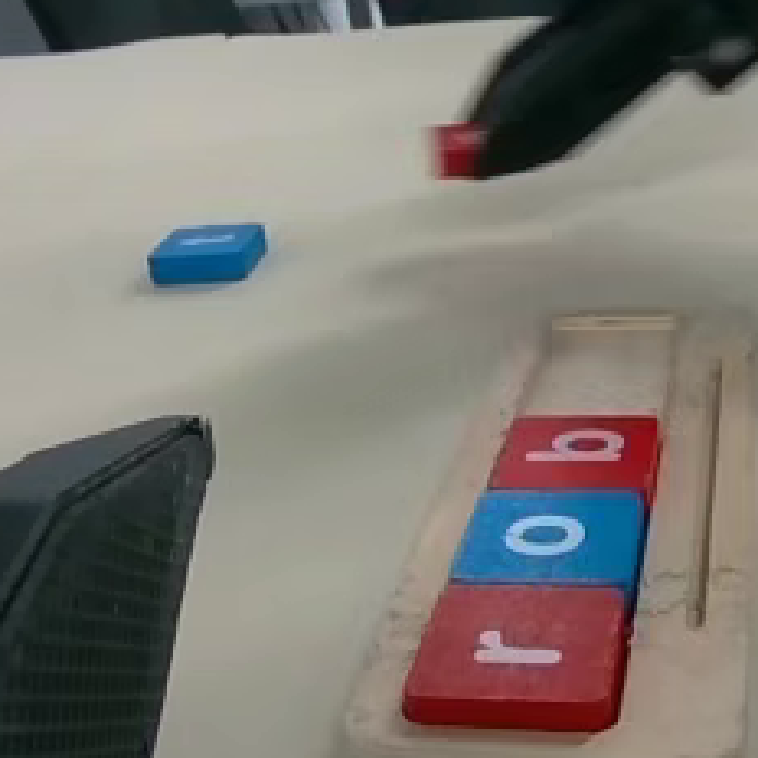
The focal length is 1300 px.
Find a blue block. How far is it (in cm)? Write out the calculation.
Pixel: (527, 537)
Edges: (464, 532), (640, 543)
Apparent span = √((640 − 464)² + (543 − 532)²) = 176 px
True span ≈ 3.1 cm
Depth = focal length × true span ÷ apparent span = 1300 × 3.1 ÷ 176 = 22.9 cm
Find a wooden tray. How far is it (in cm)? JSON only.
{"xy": [677, 733], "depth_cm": 18.0}
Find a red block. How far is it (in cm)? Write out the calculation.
Pixel: (511, 658)
Edges: (421, 654), (626, 661)
Apparent span = √((626 − 421)² + (661 − 654)²) = 205 px
True span ≈ 3.1 cm
Depth = focal length × true span ÷ apparent span = 1300 × 3.1 ÷ 205 = 19.7 cm
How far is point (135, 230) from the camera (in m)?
0.429
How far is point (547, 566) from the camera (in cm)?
21.1
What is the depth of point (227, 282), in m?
0.376
